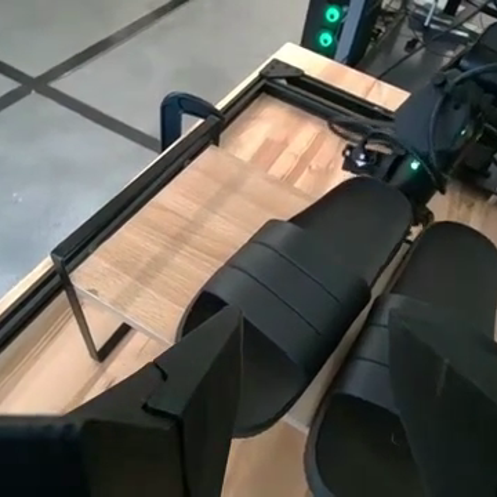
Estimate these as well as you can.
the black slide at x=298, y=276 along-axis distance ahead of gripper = 17.8 centimeters
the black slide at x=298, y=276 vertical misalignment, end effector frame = down: 6.1 centimeters
